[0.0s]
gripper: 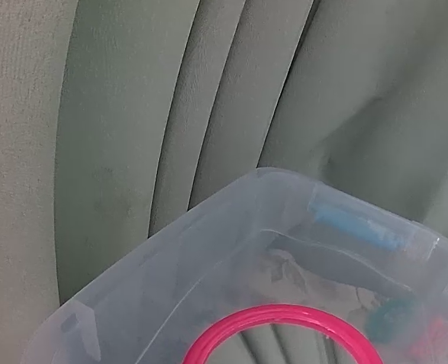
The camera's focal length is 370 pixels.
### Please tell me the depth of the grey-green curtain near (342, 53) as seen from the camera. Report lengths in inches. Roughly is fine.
14

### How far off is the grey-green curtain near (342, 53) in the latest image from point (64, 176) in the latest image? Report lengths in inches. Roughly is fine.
11

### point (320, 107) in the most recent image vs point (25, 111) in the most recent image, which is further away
point (320, 107) in the most recent image

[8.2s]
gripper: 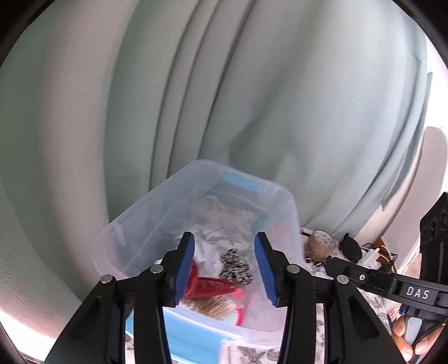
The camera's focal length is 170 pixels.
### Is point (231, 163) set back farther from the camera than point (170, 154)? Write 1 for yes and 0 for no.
1

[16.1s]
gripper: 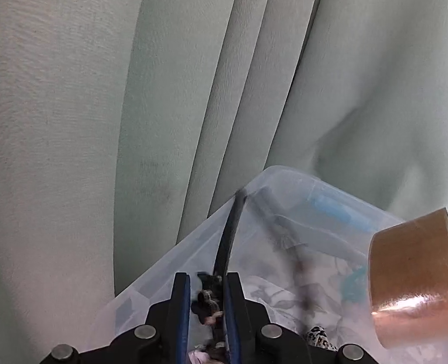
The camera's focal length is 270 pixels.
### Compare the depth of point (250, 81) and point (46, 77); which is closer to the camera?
point (46, 77)

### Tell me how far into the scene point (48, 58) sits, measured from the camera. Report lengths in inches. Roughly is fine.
4

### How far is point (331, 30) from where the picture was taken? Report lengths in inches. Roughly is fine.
11

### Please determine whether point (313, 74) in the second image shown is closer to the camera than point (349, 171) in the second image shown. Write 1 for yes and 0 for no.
1

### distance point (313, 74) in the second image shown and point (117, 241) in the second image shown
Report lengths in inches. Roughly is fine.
18

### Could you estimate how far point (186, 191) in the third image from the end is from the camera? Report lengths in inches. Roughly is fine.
13

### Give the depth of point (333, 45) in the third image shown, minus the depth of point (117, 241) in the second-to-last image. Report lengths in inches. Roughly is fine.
5

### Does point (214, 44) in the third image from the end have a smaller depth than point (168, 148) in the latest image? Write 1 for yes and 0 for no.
0

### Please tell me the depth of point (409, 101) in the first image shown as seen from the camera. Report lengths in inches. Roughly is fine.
14

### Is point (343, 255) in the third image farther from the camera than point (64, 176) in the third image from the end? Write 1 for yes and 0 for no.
1

